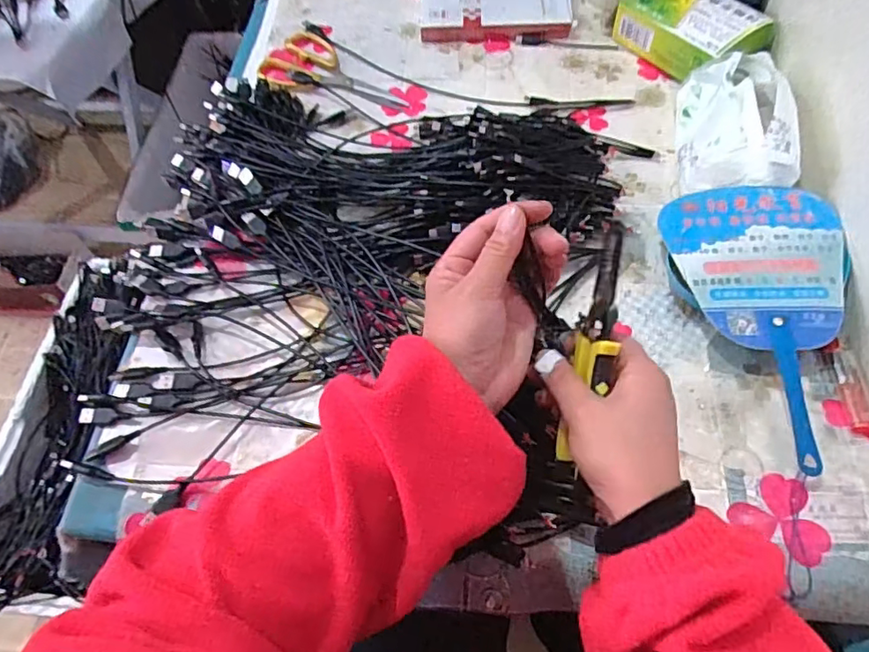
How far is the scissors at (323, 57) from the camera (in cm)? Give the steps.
Edge pixels: (258, 77), (407, 105)
True size across the line of sight ≈ 17.2 cm
Apparent size = √((407 - 258)² + (105 - 77)²) = 152 px
Focal length ≈ 590 px
Distance from the camera = focal length · true size / apparent size = 590 · 17.2 / 152 = 66.8 cm
